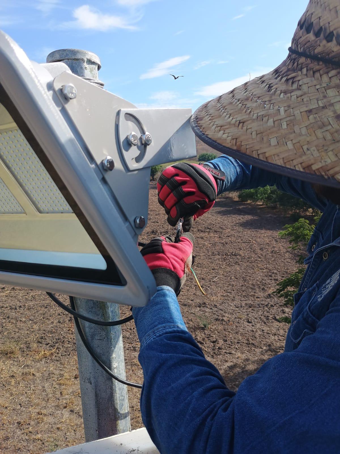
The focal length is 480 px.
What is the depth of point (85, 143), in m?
0.697
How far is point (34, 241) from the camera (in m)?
0.828
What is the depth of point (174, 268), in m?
0.889
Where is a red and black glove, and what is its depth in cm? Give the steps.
Pixel: (187, 191)
Opposite edges: (167, 221), (209, 166)
Size in the image = √((209 - 167)² + (221 - 166)²) = 69 px
Real size ≈ 14.1 cm
Distance from the camera = focal length × real size / size in the image = 480 × 14.1 / 69 = 98.1 cm
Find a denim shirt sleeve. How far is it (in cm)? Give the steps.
Pixel: (261, 180)
Opposite edges: (206, 163), (325, 200)
Size in the image = √((325 - 206)² + (200 - 163)²) = 125 px
Real size ≈ 30.6 cm
Distance from the camera = focal length × real size / size in the image = 480 × 30.6 / 125 = 117.5 cm
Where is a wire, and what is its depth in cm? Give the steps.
Pixel: (95, 355)
Opposite edges: (70, 296), (139, 388)
Size in the image = √((139 - 70)² + (388 - 296)²) = 115 px
Real size ≈ 24.4 cm
Distance from the camera = focal length × real size / size in the image = 480 × 24.4 / 115 = 101.8 cm
